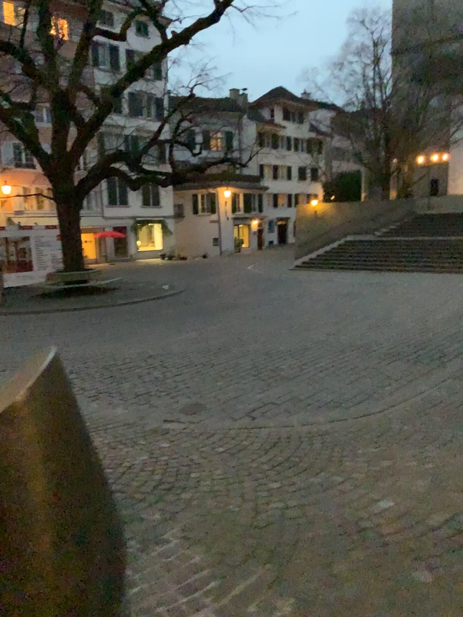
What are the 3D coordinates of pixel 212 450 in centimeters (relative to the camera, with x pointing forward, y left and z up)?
(415, 15, -122)

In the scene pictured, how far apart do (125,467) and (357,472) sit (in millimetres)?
1678

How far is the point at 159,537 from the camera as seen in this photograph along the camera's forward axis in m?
2.74

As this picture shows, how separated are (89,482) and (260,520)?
4.66 feet

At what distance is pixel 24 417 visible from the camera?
64.0 inches

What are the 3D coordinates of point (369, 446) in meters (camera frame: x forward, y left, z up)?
(4.14, -1.13, -1.18)

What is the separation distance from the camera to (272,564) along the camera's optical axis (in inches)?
98.0

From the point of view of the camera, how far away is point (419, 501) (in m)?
3.08

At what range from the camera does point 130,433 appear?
4.57m

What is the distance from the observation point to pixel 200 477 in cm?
358

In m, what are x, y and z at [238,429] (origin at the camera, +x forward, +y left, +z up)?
(4.77, -0.08, -1.19)

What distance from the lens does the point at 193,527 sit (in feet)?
9.35

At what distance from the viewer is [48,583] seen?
156cm

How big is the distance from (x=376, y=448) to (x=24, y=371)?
3139 millimetres

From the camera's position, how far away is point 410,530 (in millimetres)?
2746
